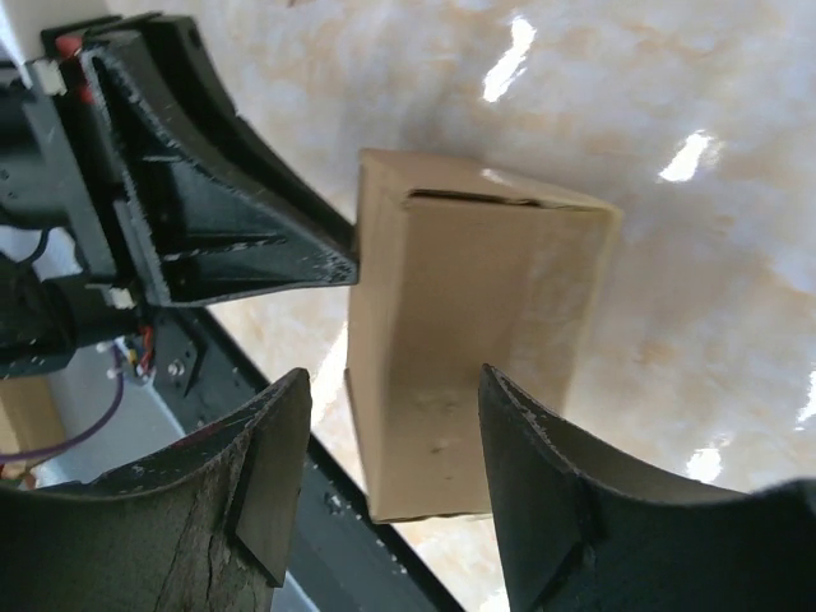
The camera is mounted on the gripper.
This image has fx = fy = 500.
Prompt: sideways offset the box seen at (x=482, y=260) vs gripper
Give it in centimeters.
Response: 2.5 cm right

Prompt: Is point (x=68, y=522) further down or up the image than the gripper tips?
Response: down

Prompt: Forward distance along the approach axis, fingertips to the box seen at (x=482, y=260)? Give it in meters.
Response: roughly 0.022 m

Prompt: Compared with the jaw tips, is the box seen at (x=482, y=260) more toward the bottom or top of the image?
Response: top

